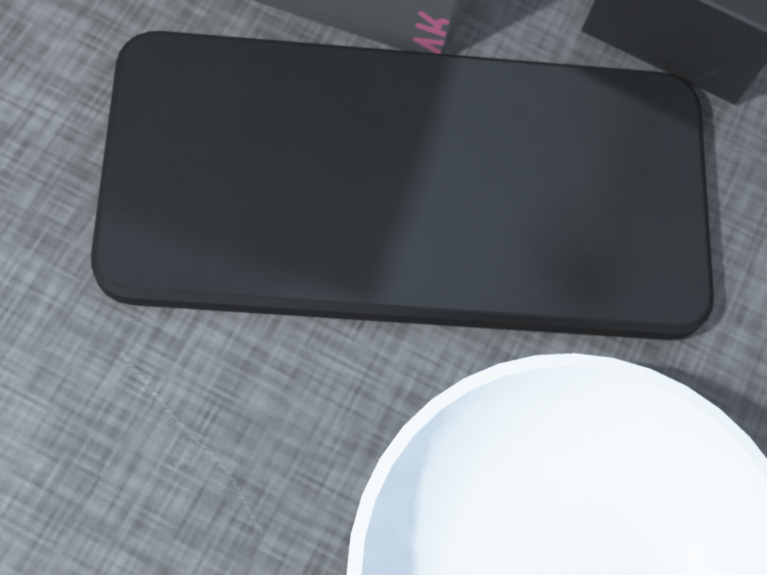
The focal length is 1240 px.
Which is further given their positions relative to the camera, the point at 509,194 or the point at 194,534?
the point at 509,194

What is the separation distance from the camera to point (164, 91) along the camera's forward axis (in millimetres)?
315

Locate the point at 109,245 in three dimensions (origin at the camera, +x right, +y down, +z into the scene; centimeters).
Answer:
(-6.6, -1.0, 29.9)

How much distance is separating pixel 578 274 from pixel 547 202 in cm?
2.1

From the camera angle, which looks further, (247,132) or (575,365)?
(247,132)

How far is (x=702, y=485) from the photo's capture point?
0.28 m

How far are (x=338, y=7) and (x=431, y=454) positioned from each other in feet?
0.40

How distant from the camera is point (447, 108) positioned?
0.32 meters

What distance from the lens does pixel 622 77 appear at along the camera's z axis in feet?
1.08

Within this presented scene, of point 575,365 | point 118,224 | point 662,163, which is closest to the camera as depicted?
point 575,365

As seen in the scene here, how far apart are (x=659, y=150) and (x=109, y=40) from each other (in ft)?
0.48

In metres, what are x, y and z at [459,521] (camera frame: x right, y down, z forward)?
(0.017, 0.054, 0.286)

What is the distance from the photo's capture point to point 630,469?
0.29m

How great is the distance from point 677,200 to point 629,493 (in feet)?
0.26

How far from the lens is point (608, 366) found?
27.9 centimetres

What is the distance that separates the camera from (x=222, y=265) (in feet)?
0.98

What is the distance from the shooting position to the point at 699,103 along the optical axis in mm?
331
